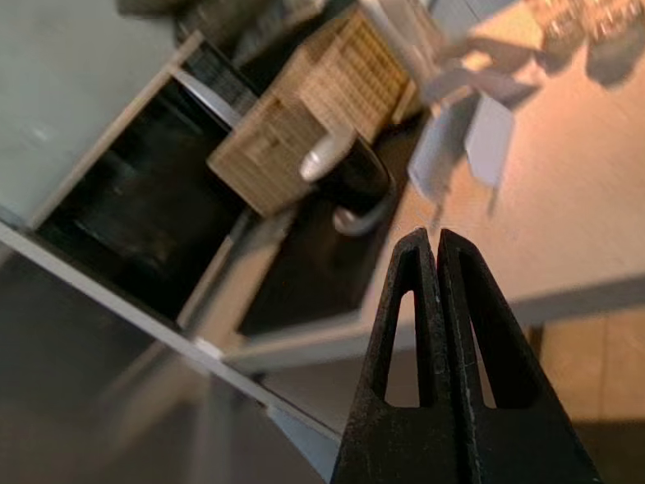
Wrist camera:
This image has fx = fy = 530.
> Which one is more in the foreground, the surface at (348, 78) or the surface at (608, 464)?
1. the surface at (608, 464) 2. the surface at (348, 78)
2
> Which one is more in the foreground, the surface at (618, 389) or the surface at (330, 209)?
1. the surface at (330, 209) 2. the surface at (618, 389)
1
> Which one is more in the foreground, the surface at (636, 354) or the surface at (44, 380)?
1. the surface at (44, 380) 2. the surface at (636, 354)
1
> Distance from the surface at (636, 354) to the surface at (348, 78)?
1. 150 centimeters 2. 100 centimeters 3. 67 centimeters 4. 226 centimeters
2
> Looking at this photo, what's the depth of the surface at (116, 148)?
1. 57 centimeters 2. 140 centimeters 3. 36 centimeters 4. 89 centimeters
4
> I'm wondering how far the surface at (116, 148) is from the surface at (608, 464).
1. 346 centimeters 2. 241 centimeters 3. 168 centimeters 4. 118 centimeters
4
